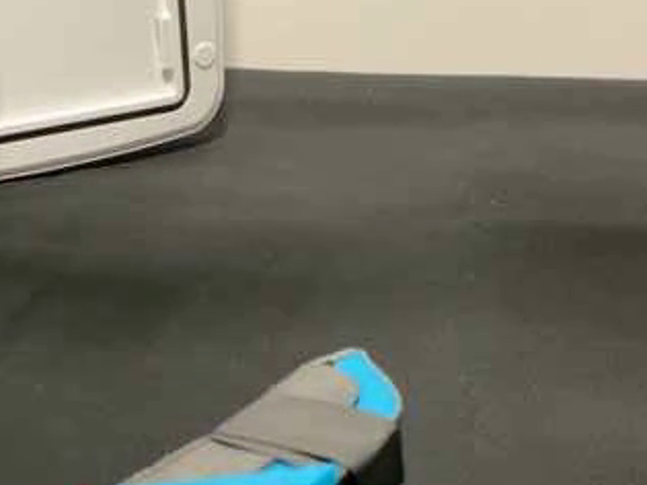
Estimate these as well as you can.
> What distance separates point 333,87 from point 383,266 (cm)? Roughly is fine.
31 centimetres
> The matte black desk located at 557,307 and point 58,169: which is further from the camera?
point 58,169
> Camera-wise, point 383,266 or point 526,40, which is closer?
point 383,266
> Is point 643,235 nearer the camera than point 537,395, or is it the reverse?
point 537,395
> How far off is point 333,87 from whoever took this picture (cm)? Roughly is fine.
74 centimetres
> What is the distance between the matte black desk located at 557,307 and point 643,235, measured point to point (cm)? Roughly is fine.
10 centimetres
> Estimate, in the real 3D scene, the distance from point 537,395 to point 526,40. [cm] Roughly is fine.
44 centimetres
